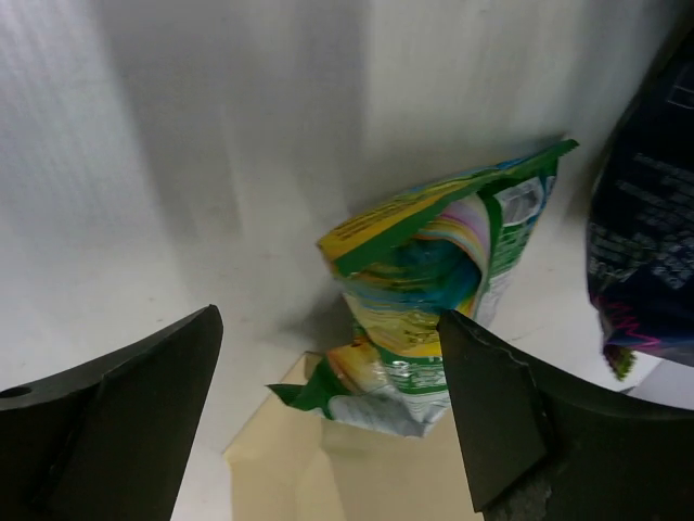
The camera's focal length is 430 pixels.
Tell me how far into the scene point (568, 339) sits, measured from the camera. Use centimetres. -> Roughly 34.1cm.
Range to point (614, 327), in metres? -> Roughly 0.143m.
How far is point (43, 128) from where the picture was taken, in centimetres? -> Roughly 12.5cm.
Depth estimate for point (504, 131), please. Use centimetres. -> Roughly 18.0cm.
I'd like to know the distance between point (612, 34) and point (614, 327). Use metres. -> Roughly 0.115m.
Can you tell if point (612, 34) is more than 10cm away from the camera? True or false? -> True.
